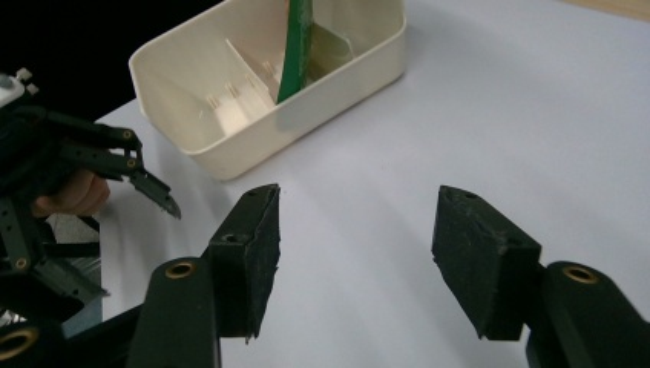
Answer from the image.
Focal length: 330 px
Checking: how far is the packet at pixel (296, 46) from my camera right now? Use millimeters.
Around 282 millimeters.
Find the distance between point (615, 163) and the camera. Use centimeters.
It's about 21.0 centimeters away.
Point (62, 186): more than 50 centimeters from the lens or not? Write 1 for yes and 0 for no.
0
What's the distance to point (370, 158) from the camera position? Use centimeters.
Approximately 27.6 centimeters.
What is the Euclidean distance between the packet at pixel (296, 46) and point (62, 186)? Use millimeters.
Roughly 214 millimeters in a straight line.
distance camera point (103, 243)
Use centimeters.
Approximately 31.1 centimeters.
